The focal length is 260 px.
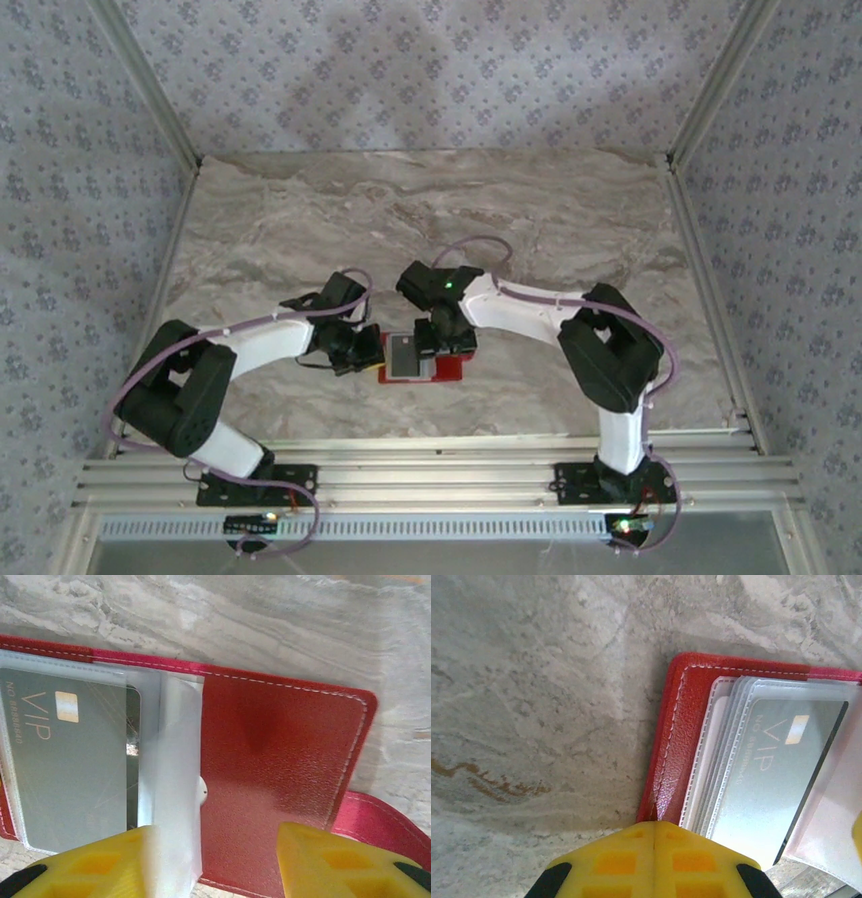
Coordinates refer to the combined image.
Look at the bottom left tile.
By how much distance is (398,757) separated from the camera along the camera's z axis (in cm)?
9.9

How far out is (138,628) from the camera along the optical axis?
0.310 feet

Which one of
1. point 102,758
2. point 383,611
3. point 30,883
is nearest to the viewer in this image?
point 30,883

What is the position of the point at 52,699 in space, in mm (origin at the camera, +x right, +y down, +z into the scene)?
(-61, -14, 98)

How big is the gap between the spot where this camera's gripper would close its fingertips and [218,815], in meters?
0.020

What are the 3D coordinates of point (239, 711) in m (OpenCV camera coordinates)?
(0.008, -0.009, 0.095)

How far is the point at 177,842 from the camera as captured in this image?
0.370ft

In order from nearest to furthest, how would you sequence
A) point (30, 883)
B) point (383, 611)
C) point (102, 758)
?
point (30, 883), point (383, 611), point (102, 758)

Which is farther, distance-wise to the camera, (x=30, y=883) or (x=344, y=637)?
(x=344, y=637)

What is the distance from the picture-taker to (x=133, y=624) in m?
0.094

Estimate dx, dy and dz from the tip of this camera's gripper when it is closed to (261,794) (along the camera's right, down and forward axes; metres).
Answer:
(0.017, -0.012, 0.013)

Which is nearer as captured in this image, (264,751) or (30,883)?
(30,883)

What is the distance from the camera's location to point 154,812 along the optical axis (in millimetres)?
108

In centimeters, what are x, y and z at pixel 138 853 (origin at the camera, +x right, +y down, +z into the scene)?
(-2.1, 3.2, 7.1)

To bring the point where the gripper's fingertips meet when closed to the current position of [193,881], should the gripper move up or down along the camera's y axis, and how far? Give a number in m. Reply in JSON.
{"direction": "down", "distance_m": 0.035}

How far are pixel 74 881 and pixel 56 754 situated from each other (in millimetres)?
65

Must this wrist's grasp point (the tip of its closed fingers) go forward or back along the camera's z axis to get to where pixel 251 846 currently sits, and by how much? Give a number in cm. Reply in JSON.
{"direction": "forward", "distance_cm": 2.4}

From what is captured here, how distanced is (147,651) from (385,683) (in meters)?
0.085

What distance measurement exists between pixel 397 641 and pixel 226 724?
63mm

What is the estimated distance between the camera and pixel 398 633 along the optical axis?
0.085 m

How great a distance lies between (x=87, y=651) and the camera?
3.83 inches

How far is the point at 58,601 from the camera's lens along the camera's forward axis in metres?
0.095

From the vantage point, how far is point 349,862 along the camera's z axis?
7.2 cm

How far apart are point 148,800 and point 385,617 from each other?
0.350 ft

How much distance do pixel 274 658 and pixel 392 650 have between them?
0.039m

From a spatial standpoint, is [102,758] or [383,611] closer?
[383,611]

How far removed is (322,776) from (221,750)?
40 millimetres
